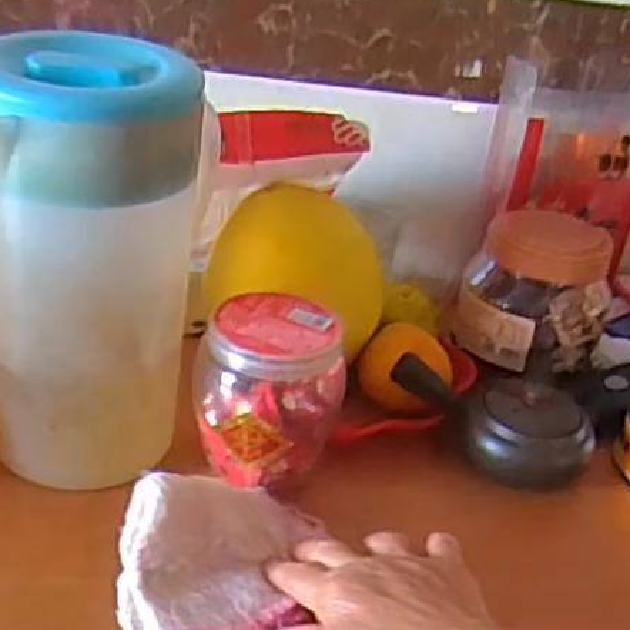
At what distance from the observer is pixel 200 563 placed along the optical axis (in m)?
0.534

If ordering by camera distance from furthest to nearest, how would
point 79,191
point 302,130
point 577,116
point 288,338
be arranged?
point 577,116 → point 302,130 → point 288,338 → point 79,191

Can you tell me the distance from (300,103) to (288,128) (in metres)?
0.232

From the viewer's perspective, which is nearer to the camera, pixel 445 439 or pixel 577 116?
pixel 445 439

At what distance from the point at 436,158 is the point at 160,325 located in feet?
1.332

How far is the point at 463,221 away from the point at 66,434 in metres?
0.467

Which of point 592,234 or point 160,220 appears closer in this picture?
point 160,220

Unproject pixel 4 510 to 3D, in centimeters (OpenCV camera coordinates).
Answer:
(-20.0, 12.6, 59.6)

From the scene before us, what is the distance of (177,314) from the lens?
0.590 m

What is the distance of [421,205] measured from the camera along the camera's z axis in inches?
35.87

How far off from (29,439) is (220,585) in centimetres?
15.3

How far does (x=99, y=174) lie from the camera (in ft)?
1.629

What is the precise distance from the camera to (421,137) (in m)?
0.889

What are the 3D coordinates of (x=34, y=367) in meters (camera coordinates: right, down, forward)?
(-0.166, 0.031, 0.555)

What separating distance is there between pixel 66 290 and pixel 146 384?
3.17 inches

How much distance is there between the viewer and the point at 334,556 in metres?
0.521

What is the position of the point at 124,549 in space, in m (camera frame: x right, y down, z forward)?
(-0.106, 0.130, 0.515)

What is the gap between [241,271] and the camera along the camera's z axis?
2.206 ft

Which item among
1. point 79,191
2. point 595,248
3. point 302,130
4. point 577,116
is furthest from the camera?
point 577,116

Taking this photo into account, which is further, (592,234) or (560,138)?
(560,138)

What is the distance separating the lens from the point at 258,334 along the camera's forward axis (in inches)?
22.81

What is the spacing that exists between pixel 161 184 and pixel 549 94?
0.452m

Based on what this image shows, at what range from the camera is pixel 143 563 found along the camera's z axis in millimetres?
514
